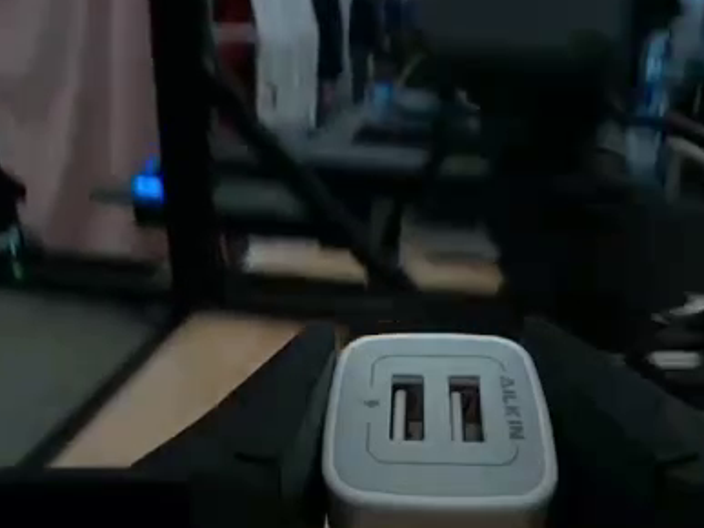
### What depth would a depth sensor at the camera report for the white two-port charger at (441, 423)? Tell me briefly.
Estimated at 7.6 centimeters.

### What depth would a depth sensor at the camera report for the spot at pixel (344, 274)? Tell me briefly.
Estimated at 60.5 centimeters.

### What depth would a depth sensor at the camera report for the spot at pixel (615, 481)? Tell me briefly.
Estimated at 6.6 centimeters.

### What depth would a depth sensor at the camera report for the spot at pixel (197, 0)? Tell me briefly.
Estimated at 46.0 centimeters.

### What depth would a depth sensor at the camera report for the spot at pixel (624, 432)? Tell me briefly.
Estimated at 6.4 centimeters.

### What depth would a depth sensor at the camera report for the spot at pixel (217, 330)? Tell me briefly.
Estimated at 52.8 centimeters.

